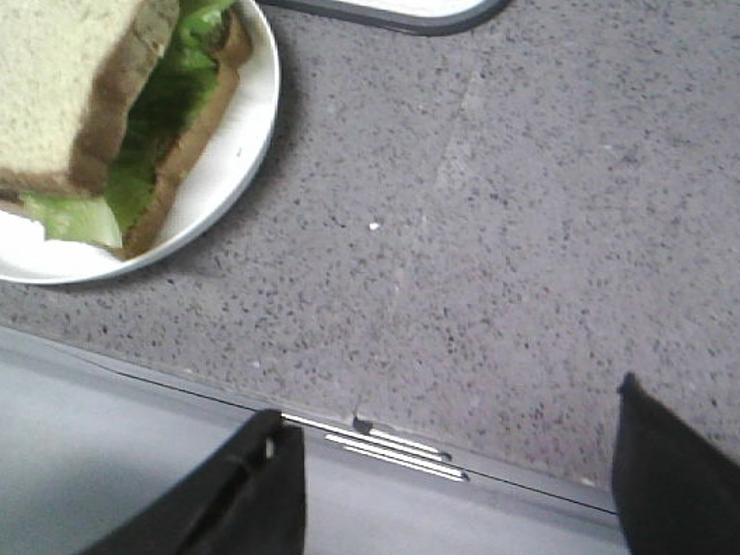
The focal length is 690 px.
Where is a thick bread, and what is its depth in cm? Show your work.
Position in the image: (182, 156)
Endpoints: (137, 255), (243, 26)
Size in the image = √((243 - 137)² + (255 - 26)²) = 252 px
True size ≈ 12.3 cm
Depth = focal length × true size / size in the image = 690 × 12.3 / 252 = 33.7 cm
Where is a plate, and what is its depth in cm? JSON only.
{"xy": [30, 259], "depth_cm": 31.6}
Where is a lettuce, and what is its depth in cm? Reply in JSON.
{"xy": [180, 88], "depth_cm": 31.7}
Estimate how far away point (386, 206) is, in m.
0.318
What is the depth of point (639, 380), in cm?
27.8
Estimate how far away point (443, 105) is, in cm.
33.4
